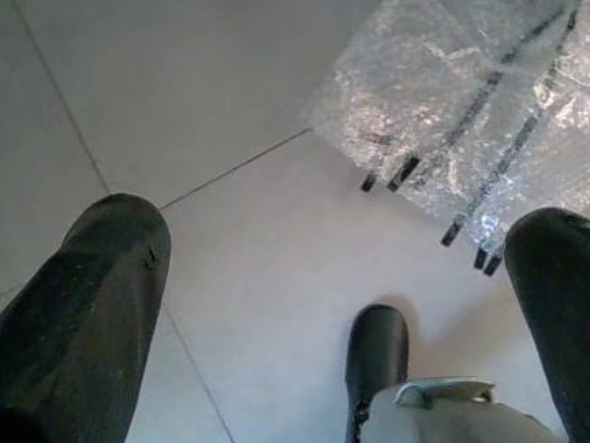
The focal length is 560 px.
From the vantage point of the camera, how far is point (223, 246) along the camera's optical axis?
2.290ft

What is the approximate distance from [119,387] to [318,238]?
0.60 metres

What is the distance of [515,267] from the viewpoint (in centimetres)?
10.4

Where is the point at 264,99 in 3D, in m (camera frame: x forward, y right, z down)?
(0.692, -0.038, -0.154)

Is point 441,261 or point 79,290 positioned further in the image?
point 441,261

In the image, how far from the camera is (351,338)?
665mm

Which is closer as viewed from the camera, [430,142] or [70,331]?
[70,331]

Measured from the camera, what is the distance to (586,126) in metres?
0.63

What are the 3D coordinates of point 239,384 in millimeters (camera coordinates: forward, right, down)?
(692, -68, 201)

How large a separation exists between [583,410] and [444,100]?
23.74 inches

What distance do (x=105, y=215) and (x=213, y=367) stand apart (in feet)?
2.09

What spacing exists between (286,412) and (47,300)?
0.66m

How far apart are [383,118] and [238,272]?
0.26 meters

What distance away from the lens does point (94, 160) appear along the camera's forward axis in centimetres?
72.4

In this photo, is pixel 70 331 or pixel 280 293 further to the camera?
pixel 280 293

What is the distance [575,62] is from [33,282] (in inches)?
27.27

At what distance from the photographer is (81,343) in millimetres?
64

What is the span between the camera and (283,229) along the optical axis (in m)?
0.69

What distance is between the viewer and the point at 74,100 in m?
0.73

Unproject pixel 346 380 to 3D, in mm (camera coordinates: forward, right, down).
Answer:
(661, 61, 188)

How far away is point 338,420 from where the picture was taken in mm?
674
